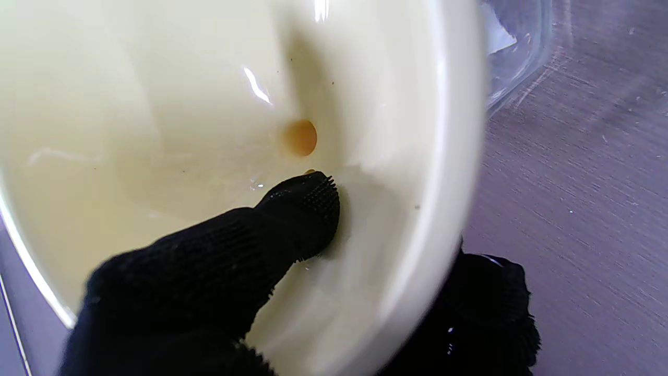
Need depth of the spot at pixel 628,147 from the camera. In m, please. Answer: 0.167 meters.
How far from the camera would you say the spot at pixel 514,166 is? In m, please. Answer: 0.227 meters.
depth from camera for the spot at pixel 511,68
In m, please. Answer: 0.181 meters.
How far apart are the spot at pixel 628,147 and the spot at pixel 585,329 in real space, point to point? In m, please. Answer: 0.191 meters.
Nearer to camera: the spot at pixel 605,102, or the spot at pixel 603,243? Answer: The spot at pixel 605,102.
